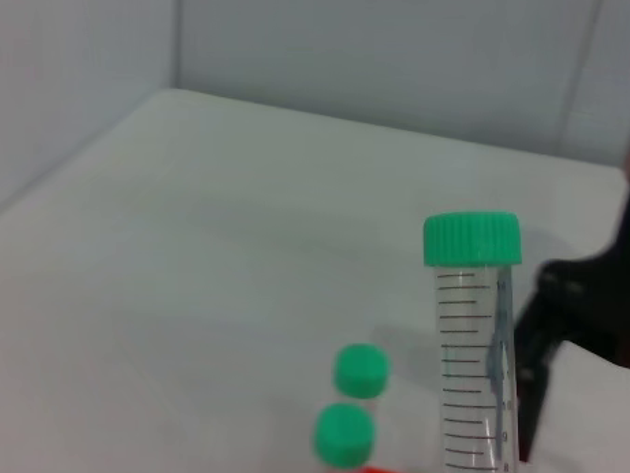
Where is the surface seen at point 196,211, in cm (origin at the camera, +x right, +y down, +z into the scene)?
(-9.1, -1.9, 63.2)

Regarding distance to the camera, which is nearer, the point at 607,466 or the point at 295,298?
the point at 607,466

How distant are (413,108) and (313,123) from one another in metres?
0.10

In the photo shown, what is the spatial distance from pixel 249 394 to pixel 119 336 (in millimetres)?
89

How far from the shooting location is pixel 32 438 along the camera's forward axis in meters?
0.42

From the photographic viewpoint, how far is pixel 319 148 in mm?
754

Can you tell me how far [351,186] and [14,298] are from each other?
0.30 m

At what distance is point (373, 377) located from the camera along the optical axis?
0.31 m

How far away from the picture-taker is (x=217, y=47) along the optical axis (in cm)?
82.1

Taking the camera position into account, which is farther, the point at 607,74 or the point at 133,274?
the point at 607,74

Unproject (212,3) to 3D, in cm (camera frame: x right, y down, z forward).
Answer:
(-9.9, -22.6, 80.0)

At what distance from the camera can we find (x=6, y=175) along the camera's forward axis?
58.6 centimetres

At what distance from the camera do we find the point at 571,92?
0.78 meters

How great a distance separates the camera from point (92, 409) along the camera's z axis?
442mm

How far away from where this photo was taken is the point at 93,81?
67.8 centimetres

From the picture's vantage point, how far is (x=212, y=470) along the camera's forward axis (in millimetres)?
417

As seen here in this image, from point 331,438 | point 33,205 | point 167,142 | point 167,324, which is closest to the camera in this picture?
point 331,438

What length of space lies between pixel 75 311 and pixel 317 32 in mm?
402

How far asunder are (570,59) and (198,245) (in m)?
0.39

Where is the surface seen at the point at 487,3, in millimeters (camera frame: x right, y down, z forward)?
(153, -208, 752)

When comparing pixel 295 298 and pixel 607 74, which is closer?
pixel 295 298

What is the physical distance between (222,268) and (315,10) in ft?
1.06

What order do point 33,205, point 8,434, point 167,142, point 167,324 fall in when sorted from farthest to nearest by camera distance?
1. point 167,142
2. point 33,205
3. point 167,324
4. point 8,434
